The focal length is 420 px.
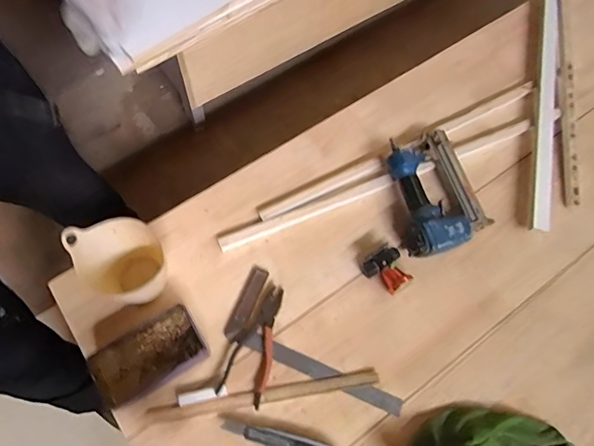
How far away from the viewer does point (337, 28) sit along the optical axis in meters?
1.407

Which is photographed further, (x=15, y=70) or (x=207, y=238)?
(x=207, y=238)

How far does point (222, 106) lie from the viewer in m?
1.507

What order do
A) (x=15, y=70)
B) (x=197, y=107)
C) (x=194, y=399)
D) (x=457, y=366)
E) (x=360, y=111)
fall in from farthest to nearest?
(x=197, y=107) → (x=360, y=111) → (x=457, y=366) → (x=194, y=399) → (x=15, y=70)

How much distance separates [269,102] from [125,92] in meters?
0.550

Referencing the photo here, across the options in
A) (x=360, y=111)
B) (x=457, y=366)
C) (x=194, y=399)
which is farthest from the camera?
(x=360, y=111)

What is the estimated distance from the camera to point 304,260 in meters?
0.786

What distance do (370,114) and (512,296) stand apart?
0.453m

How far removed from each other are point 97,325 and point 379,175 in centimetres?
58.5

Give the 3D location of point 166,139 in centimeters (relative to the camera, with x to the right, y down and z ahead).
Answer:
(-47.2, -30.2, 149.9)

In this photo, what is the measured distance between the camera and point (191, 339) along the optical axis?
2.302 ft

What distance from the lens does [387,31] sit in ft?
4.799

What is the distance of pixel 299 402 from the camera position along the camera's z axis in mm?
678

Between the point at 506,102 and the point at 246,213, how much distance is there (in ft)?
2.123

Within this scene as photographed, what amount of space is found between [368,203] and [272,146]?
28.18 inches

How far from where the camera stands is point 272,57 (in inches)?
54.64

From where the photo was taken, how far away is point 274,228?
783 mm

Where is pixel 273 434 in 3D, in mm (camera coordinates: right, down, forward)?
(-37, 324, 645)

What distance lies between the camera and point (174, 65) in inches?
53.45

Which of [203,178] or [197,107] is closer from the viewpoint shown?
[197,107]

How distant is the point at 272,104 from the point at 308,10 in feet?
1.075

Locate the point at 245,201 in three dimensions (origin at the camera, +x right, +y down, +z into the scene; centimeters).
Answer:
(-10.0, -4.2, 80.2)

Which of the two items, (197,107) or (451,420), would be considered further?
(197,107)
